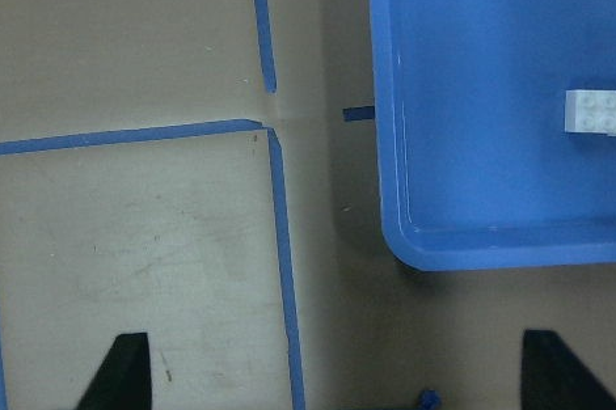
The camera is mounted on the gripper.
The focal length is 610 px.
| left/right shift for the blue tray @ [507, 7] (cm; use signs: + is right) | +15.3 |
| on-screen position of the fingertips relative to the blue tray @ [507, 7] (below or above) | below |
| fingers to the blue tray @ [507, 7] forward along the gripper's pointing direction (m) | 0.328 |
